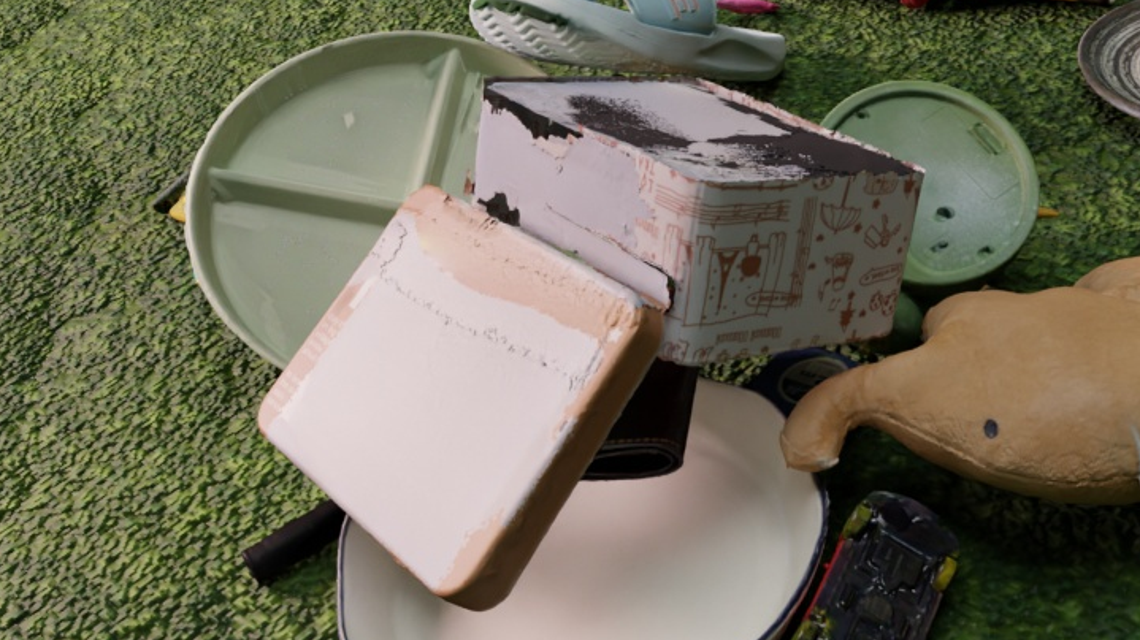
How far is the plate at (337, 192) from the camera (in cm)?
77.9
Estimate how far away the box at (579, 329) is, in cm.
61.4
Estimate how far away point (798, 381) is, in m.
0.681
